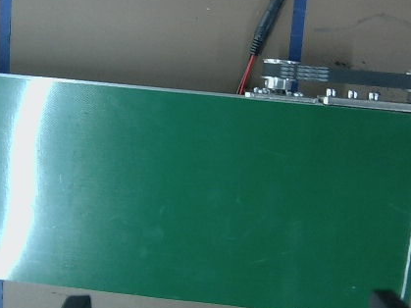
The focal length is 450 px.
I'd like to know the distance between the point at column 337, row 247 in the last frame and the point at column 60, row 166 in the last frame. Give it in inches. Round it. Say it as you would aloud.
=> Eight inches.
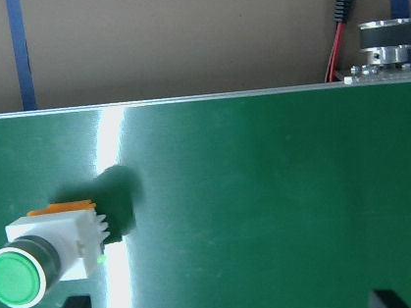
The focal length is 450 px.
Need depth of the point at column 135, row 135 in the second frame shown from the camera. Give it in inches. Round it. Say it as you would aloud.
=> Nine inches.
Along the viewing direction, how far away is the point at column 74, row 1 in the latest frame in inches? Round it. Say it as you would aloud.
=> Eleven inches.
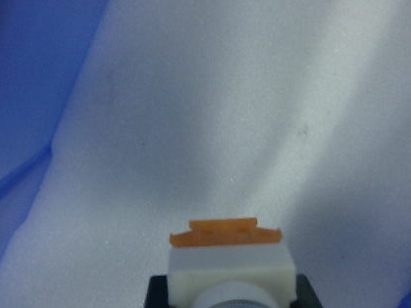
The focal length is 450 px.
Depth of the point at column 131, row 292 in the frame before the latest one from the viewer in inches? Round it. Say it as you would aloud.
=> Ten inches.
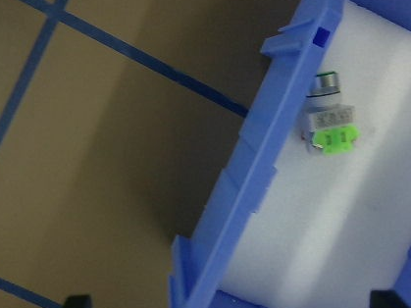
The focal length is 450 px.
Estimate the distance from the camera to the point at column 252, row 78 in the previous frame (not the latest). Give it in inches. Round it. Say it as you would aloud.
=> Eight inches.
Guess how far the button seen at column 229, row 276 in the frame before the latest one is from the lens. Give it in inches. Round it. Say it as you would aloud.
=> Five inches.
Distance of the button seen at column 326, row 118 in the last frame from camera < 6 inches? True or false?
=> False.
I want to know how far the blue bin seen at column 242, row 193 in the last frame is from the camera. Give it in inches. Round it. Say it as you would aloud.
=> Eleven inches.
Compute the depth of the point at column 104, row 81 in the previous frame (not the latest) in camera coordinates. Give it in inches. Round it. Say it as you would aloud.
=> Eight inches.
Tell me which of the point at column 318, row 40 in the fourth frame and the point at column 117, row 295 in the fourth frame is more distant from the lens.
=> The point at column 117, row 295 in the fourth frame.
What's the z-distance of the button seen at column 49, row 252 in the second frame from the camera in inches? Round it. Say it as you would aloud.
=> Eight inches.
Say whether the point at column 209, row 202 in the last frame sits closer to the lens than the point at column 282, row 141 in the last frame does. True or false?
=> False.
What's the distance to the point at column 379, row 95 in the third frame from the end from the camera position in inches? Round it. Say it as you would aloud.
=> Eight inches.
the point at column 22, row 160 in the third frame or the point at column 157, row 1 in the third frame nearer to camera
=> The point at column 22, row 160 in the third frame.
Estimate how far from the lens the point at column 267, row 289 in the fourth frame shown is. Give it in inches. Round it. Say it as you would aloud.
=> Seventeen inches.
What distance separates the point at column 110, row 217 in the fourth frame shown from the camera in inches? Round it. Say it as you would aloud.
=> Sixteen inches.
